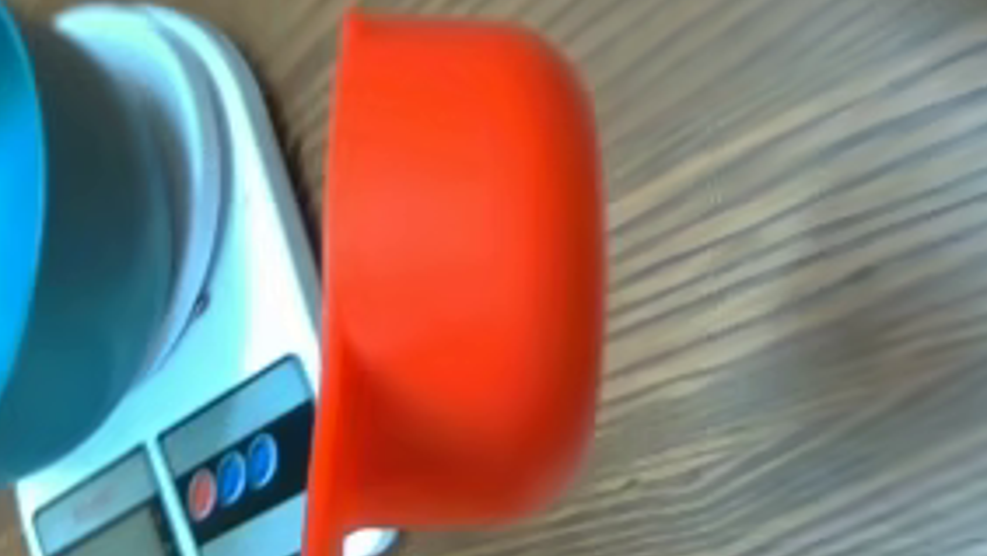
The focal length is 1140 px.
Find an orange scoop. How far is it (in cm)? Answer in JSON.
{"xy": [460, 183], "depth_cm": 9.7}
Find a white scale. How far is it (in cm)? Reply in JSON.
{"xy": [166, 505], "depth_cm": 37.0}
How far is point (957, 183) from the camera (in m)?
0.25
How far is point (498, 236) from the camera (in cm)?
9.7
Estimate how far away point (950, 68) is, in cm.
25.5
